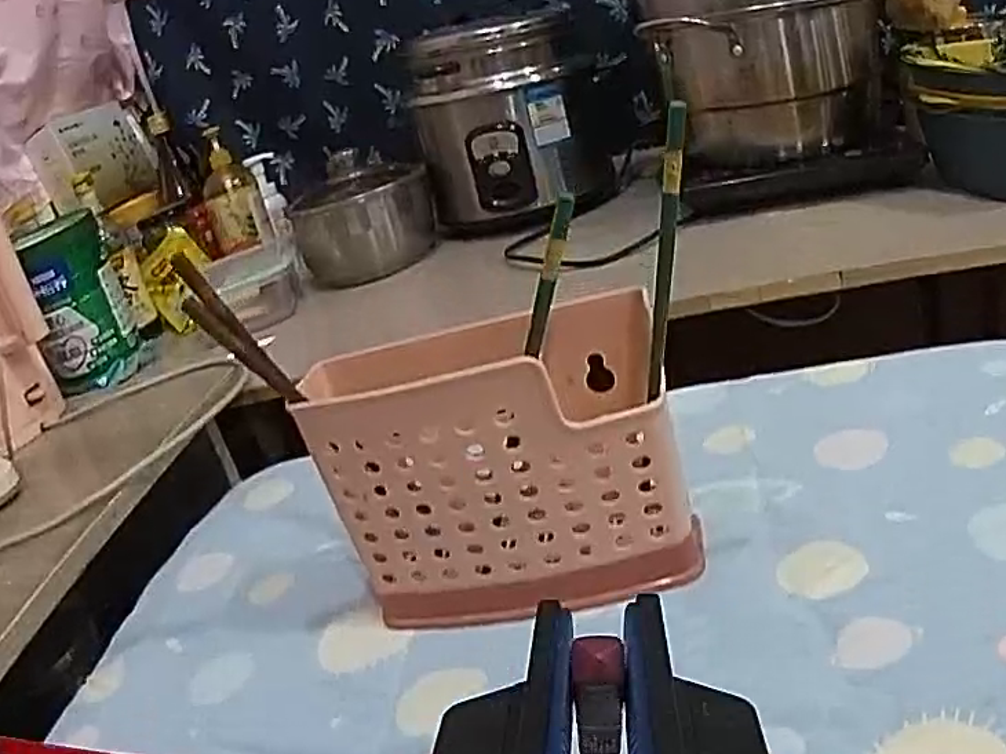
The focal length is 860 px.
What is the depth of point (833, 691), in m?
0.352
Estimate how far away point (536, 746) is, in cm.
8.6
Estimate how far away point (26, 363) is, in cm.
74.1
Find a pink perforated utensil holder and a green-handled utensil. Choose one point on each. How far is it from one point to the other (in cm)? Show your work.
Pink perforated utensil holder: at (492, 483), depth: about 42.0 cm
Green-handled utensil: at (538, 334), depth: about 38.6 cm
Difference in the image plane: about 7.5 cm
Depth difference = 42.0 - 38.6 = 3.4 cm
Total distance = sqrt(difference in the image plane^2 + depth difference^2) = sqrt(7.5^2 + 3.4^2) = 8.2 cm
